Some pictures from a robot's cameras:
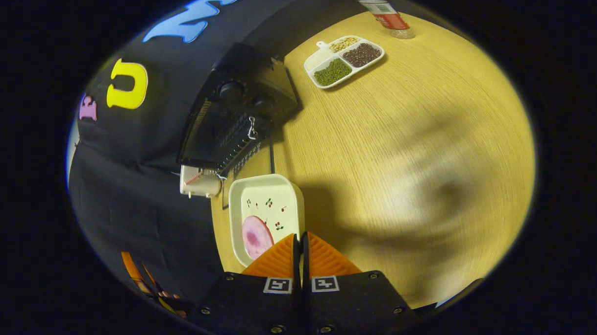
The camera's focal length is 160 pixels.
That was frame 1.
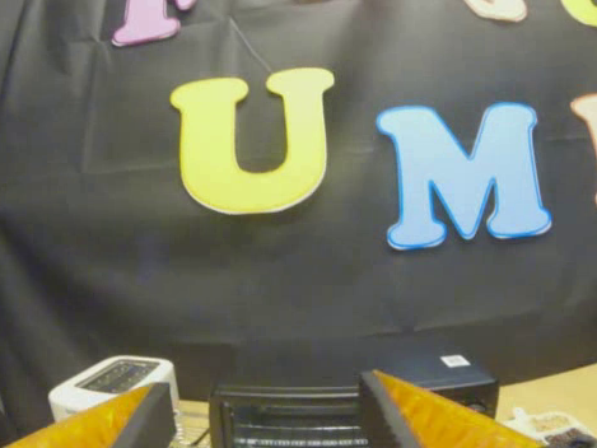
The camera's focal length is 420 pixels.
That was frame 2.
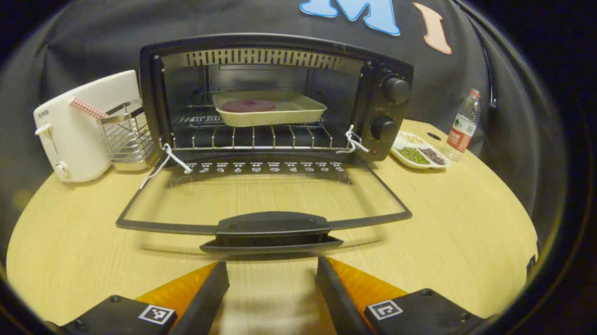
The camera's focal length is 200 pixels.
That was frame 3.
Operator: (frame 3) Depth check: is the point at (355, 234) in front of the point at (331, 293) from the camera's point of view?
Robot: No.
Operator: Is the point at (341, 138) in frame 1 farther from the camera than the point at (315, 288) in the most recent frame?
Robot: Yes.
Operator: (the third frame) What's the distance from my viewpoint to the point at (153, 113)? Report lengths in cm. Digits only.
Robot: 20
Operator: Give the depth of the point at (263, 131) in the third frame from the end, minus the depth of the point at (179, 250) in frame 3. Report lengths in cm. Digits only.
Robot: 15
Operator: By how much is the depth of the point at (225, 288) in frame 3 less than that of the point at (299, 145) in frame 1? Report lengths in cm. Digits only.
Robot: 17
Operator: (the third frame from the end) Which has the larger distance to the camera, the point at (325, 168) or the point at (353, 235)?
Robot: point at (325, 168)
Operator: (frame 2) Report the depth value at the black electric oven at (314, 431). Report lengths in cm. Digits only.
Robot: 56
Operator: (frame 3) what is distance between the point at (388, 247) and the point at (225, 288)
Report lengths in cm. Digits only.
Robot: 17
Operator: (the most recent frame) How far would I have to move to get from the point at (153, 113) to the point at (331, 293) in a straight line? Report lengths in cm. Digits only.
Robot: 28
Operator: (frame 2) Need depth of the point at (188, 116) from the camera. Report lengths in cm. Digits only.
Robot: 84
